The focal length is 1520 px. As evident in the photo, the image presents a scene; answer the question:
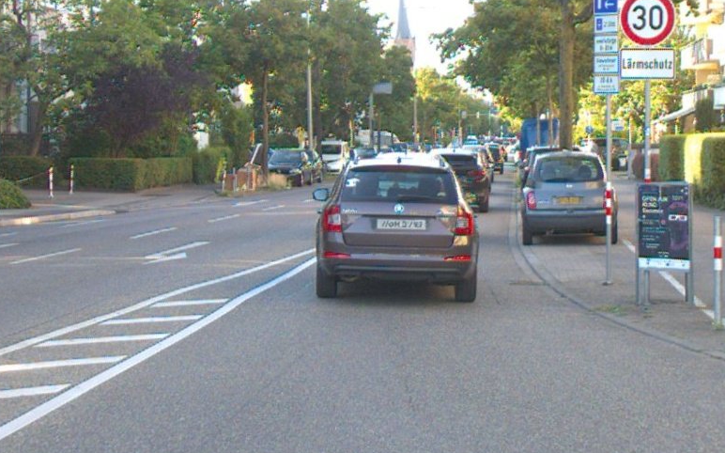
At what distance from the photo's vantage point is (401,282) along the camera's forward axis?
15.4 meters

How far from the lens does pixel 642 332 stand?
46.5ft

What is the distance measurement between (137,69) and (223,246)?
95.8 ft

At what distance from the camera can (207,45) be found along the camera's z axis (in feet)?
190

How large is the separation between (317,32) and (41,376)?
2494 inches

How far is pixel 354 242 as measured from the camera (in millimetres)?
15294

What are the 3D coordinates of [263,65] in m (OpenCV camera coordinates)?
(-4.06, -6.31, 62.06)

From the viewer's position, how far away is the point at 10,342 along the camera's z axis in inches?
485

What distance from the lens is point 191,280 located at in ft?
59.2

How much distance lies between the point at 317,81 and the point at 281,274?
57.2 m

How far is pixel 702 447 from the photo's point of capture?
8375mm

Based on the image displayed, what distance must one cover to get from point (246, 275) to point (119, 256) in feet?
14.6

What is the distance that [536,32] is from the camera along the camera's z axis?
4487 centimetres

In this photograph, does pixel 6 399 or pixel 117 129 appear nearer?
pixel 6 399

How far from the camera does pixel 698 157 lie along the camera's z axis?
126ft

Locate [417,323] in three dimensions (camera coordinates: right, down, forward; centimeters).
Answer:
(51, 86, 1413)

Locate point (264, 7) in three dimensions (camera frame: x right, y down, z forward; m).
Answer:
(-3.80, -8.14, 58.75)

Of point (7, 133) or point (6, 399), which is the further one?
point (7, 133)

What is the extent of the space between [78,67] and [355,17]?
28.0 meters

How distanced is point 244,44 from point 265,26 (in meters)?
3.61
